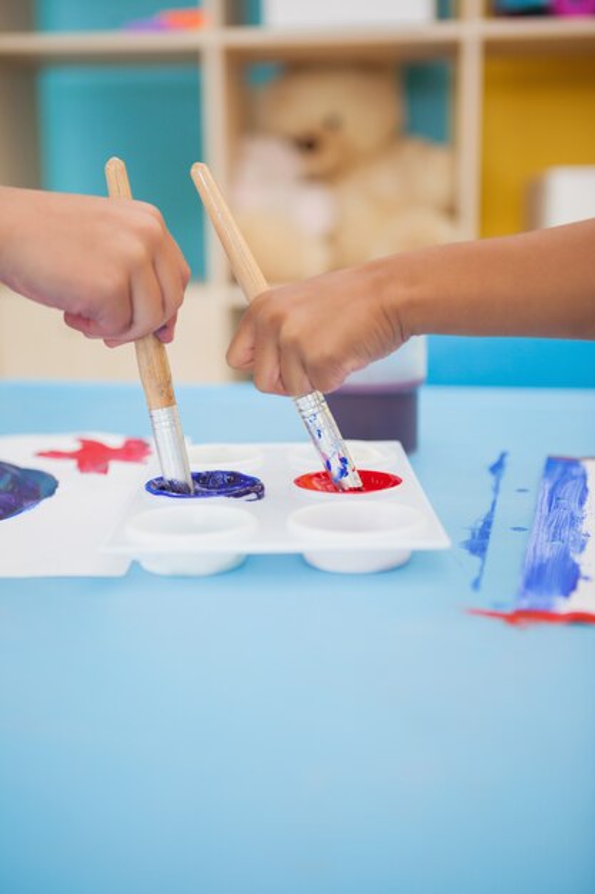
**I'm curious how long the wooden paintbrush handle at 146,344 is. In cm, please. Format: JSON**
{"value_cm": 14.9}

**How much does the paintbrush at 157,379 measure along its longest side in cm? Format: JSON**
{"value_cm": 20.0}

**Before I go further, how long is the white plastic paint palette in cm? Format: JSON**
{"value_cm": 17.1}

